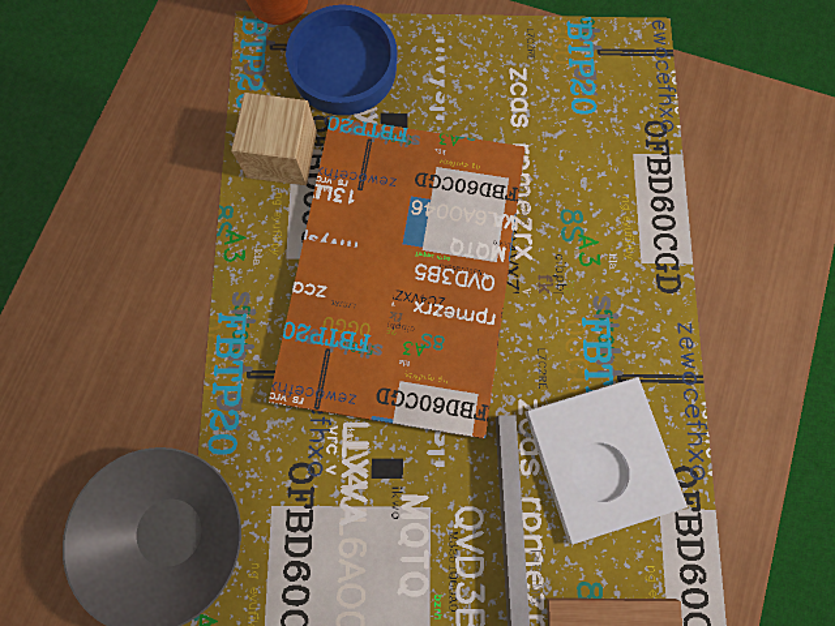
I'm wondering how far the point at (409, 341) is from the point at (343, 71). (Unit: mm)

235

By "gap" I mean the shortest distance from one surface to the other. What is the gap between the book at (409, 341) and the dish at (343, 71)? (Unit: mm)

8

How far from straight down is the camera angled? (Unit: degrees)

13

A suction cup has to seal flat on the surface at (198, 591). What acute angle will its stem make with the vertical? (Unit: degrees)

40

